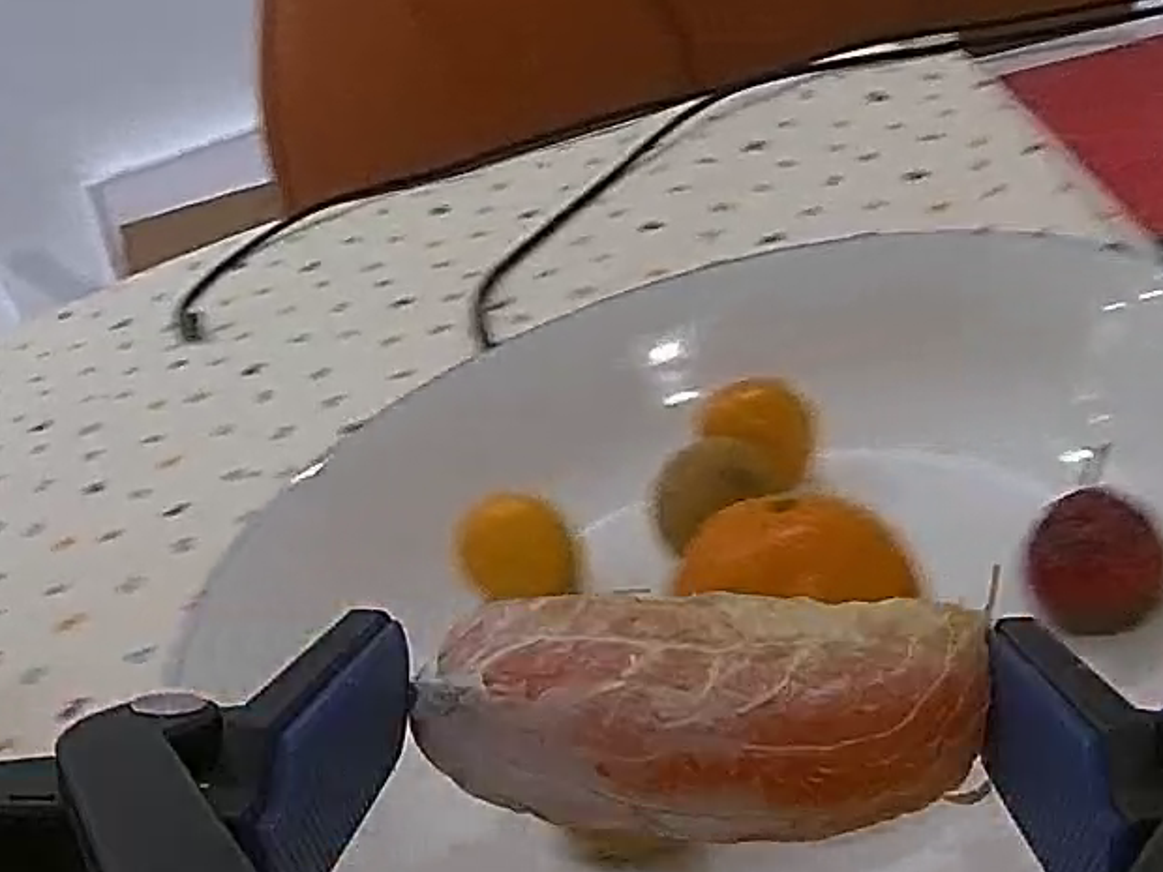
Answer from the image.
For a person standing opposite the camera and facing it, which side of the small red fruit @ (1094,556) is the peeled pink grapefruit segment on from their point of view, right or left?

right

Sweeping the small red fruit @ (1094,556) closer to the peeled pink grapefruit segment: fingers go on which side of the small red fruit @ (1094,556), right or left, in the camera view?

right

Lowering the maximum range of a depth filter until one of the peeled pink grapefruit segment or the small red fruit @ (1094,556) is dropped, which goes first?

the small red fruit

